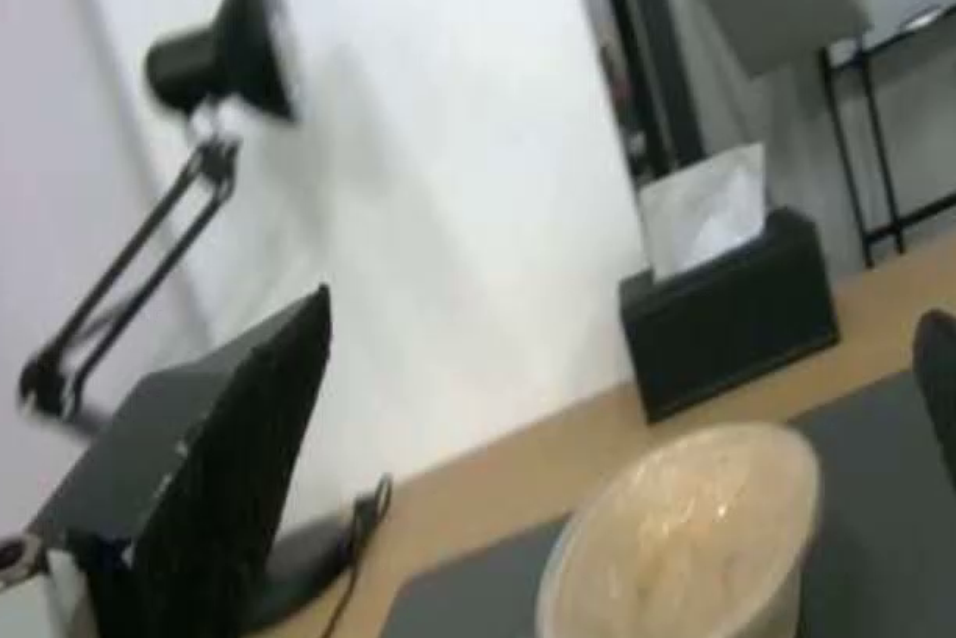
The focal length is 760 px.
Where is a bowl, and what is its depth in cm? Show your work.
Pixel: (680, 576)
Endpoints: (570, 520), (801, 616)
Size in pixels = sqrt((801 - 570)^2 + (616 - 520)^2) = 250 px
Real size ≈ 13.7 cm
Depth = focal length * real size / size in pixels = 760 * 13.7 / 250 = 41.6 cm
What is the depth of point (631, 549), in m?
0.461
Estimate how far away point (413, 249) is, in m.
0.879
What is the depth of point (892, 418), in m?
0.560
